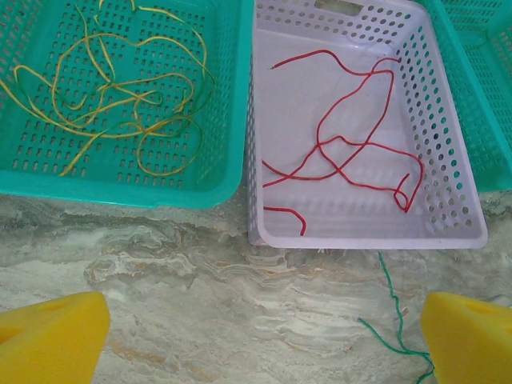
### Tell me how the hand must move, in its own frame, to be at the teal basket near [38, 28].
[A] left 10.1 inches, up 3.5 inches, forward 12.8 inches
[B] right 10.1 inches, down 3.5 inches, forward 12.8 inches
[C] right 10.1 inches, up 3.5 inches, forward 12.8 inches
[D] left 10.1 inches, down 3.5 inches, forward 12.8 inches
A

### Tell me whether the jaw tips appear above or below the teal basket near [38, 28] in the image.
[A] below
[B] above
A

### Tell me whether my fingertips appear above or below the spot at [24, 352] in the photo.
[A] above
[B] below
A

